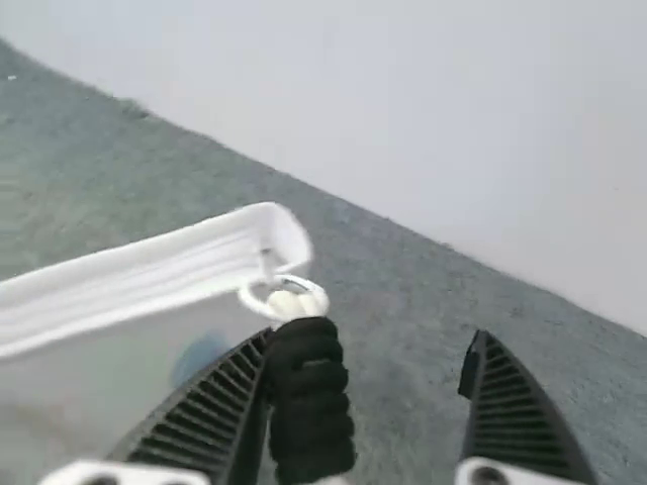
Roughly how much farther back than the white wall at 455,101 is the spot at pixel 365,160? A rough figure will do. 6 cm
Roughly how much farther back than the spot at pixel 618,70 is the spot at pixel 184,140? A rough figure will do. 14 cm
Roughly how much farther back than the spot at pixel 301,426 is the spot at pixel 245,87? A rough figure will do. 35 cm
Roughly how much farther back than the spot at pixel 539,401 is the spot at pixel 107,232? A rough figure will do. 30 cm
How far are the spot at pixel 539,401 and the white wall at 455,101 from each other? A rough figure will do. 34 cm
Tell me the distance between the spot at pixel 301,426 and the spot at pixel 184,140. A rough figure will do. 44 cm
